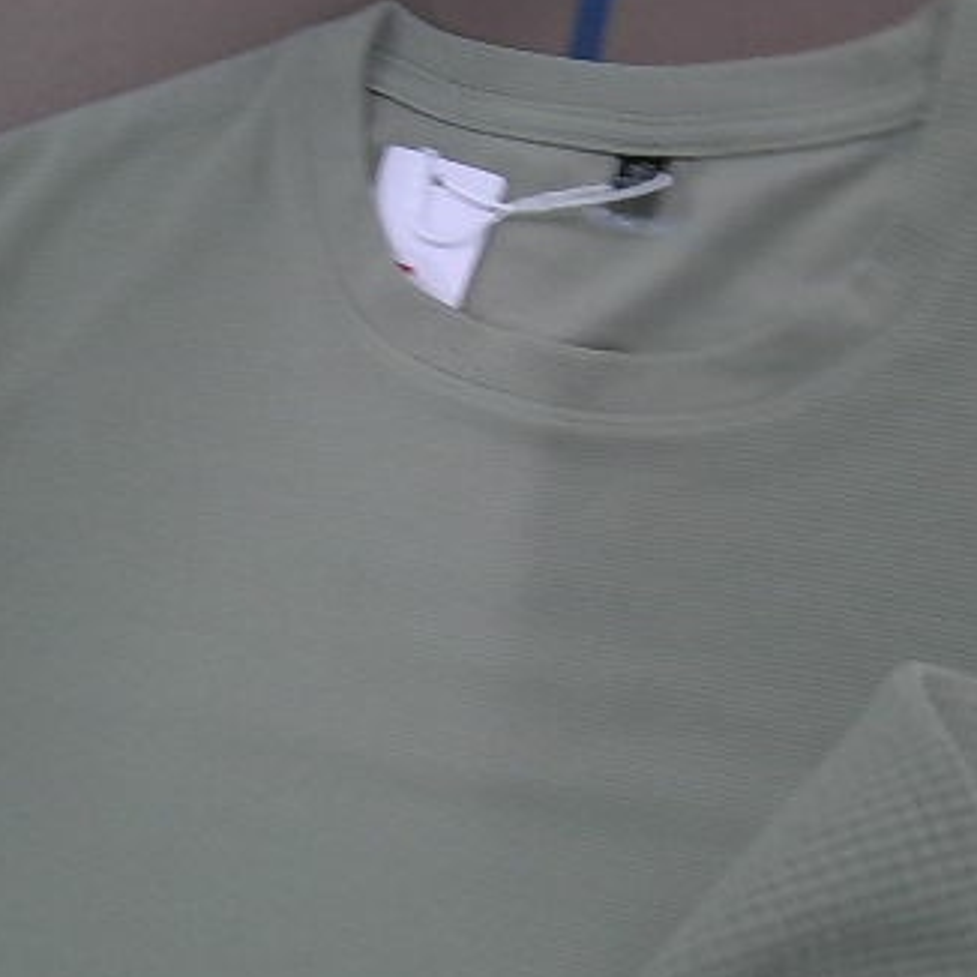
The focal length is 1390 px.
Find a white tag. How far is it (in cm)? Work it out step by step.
Pixel: (439, 232)
Opposite edges: (409, 277), (448, 161)
Size in pixels = √((448 - 409)² + (277 - 161)²) = 122 px
Physical size ≈ 3.6 cm
Distance from the camera = focal length × physical size / size in pixels = 1390 × 3.6 / 122 = 41.0 cm
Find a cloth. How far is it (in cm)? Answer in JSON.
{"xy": [238, 672], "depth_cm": 41.1}
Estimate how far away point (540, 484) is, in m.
0.387
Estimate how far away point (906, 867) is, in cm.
18.6
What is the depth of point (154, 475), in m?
0.431
